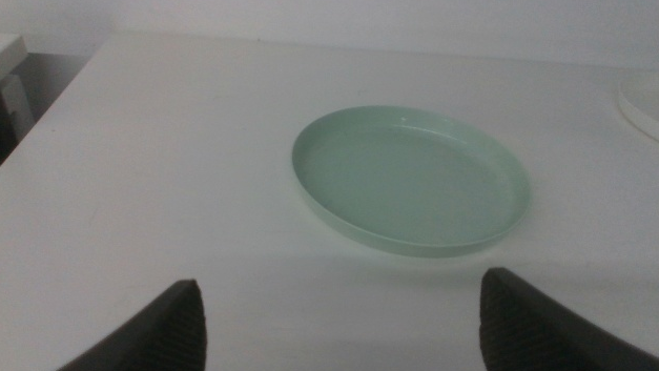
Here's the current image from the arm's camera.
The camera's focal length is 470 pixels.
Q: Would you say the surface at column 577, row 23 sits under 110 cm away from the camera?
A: Yes.
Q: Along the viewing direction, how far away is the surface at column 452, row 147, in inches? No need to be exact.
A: 17
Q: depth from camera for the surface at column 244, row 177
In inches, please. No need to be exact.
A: 15
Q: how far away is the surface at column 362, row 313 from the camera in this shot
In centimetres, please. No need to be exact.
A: 27
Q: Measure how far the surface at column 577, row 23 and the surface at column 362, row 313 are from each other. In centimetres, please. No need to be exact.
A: 51
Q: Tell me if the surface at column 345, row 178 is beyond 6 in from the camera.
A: Yes.
